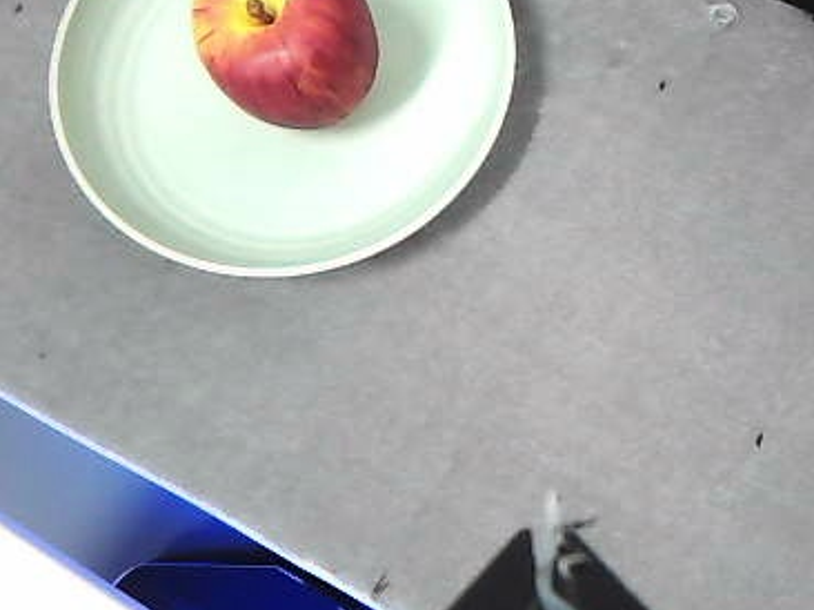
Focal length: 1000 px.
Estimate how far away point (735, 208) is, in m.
0.44
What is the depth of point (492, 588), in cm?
10.8
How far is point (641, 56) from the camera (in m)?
0.46
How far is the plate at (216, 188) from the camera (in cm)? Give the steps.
Physical size ~ 19.7 cm
Edges: (52, 69), (512, 69)
Size in pixels = 512 - 52 = 460 px
Distance from the camera = focal length * physical size / size in pixels = 1000 * 19.7 / 460 = 42.8 cm
